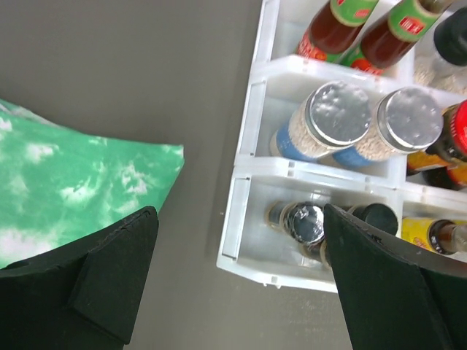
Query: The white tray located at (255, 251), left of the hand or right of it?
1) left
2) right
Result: 2)
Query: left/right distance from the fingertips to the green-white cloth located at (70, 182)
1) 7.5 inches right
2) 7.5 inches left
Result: 2)
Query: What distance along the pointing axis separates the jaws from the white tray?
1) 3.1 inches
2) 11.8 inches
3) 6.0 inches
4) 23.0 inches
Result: 1)
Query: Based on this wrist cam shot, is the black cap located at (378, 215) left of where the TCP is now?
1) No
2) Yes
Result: 1)
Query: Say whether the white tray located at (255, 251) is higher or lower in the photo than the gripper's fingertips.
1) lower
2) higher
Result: 1)
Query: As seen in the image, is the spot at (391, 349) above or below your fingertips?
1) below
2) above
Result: 1)
